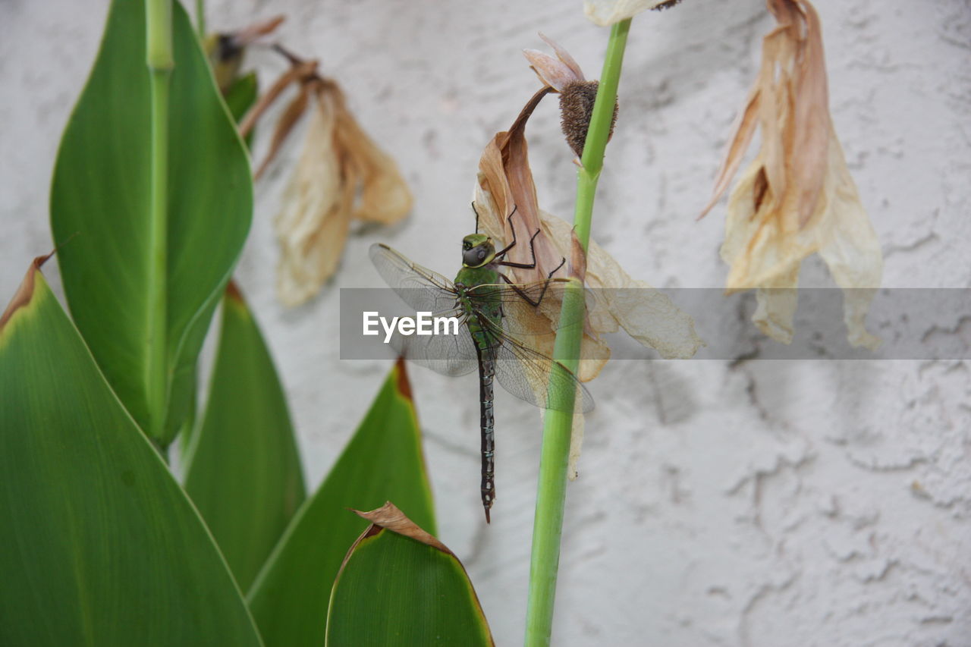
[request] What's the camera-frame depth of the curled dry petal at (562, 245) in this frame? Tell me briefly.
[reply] I'd estimate 18.8 cm.
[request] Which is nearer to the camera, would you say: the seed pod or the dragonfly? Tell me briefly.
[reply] The seed pod, it seems.
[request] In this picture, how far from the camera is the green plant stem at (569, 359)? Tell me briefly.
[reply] About 17.5 cm from the camera.
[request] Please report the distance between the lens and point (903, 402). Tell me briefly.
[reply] 28.1 cm, roughly.
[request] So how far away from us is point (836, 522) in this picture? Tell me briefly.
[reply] About 29.4 cm from the camera.
